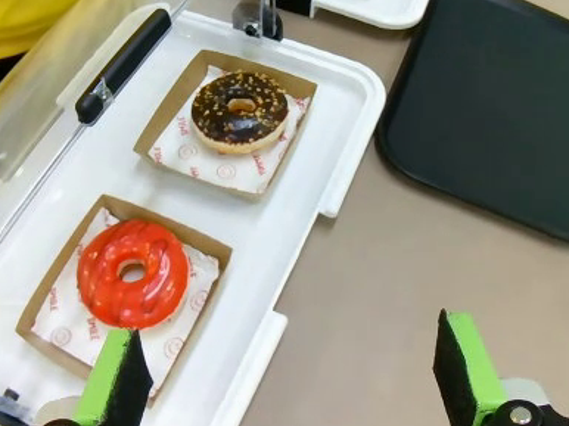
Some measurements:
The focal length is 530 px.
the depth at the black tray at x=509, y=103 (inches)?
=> 22.0 inches from the camera.
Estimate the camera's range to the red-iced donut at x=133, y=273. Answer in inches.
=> Roughly 17.2 inches.
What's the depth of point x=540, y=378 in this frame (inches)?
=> I'd say 16.4 inches.
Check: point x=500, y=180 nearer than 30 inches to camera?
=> Yes.
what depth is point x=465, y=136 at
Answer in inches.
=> I'd estimate 21.0 inches.
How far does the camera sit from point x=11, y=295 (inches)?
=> Point x=11, y=295 sits about 17.0 inches away.
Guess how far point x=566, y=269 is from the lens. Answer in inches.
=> Point x=566, y=269 sits about 18.4 inches away.
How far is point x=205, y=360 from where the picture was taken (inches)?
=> About 16.2 inches.
